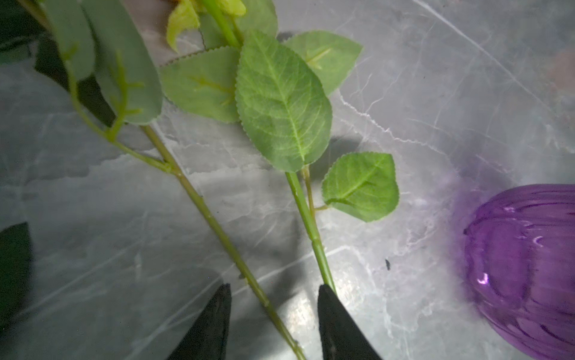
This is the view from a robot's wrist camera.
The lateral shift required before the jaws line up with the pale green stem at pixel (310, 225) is 2.0 centimeters right.
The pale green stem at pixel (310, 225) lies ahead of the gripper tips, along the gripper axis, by 2.6 centimeters.
